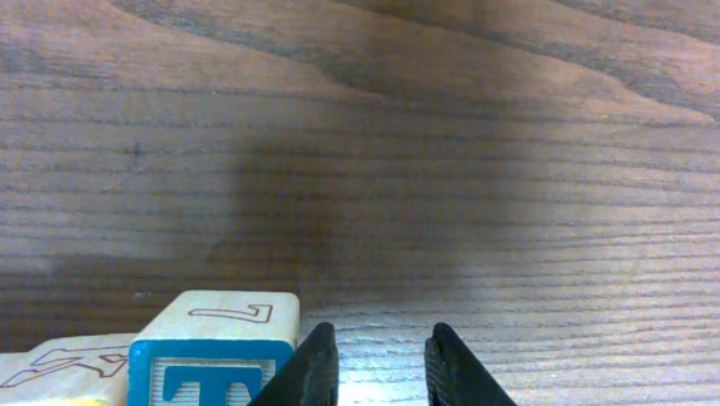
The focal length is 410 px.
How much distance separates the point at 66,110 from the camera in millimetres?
99

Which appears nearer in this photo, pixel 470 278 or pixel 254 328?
pixel 254 328

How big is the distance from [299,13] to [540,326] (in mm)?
110

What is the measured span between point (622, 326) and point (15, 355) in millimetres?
162

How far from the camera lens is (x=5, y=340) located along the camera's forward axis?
4.01 inches

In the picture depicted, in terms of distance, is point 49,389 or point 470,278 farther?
point 470,278

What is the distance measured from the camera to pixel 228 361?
78 mm

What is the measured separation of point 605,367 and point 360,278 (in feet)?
0.274

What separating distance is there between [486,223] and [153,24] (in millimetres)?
99

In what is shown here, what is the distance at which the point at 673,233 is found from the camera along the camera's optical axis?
12.1cm

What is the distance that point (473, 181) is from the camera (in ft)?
0.368

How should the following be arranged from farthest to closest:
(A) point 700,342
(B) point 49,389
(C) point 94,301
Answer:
1. (A) point 700,342
2. (C) point 94,301
3. (B) point 49,389

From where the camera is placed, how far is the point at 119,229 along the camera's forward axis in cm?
10.3

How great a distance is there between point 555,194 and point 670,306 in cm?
5.5

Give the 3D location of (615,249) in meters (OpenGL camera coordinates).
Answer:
(0.078, -0.014, -0.119)

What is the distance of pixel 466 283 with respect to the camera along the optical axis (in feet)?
0.376

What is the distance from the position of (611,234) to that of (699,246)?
3.2cm

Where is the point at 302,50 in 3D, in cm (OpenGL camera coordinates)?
(-1.5, 3.9, -10.4)

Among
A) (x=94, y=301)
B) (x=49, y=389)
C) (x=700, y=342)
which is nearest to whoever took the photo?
(x=49, y=389)

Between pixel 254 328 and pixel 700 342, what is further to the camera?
pixel 700 342

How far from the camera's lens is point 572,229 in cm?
11.7

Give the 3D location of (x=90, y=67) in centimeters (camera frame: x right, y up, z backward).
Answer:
(-6.4, 3.2, -9.9)

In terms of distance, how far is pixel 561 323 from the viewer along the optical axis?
119 mm
